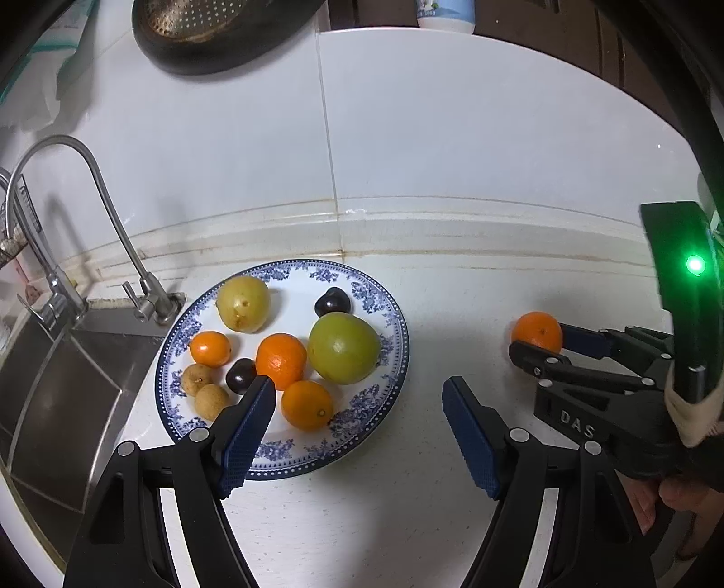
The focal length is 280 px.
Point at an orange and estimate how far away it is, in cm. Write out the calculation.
Position in the image: (280, 354)
Edges: (260, 343), (303, 376)
Apparent size = √((303 - 260)² + (376 - 343)²) = 54 px
Physical size ≈ 3.6 cm
Distance = focal length · physical size / apparent size = 280 · 3.6 / 54 = 18.7 cm
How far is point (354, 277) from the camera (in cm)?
26.3
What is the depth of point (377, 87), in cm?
19.6
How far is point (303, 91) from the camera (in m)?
0.20
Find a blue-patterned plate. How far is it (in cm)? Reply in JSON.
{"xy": [288, 452], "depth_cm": 15.1}
